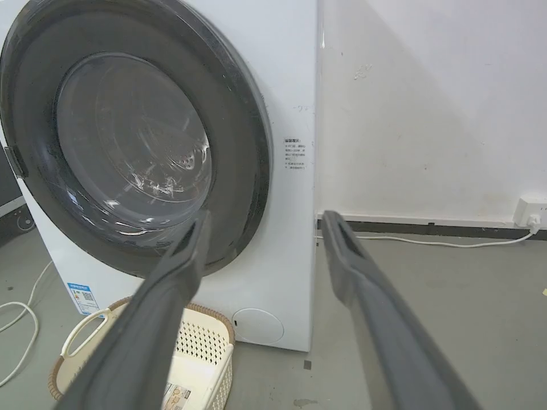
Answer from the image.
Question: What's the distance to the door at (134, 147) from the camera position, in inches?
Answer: 19.6 in.

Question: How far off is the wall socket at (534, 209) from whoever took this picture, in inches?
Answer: 35.1 in.

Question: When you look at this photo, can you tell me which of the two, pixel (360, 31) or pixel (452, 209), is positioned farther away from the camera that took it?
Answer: Pixel (452, 209).

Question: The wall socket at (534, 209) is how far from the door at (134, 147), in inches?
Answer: 45.4 in.

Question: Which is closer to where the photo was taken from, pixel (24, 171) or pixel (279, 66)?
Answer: Pixel (279, 66).

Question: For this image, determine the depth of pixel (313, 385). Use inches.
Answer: 22.8 in.

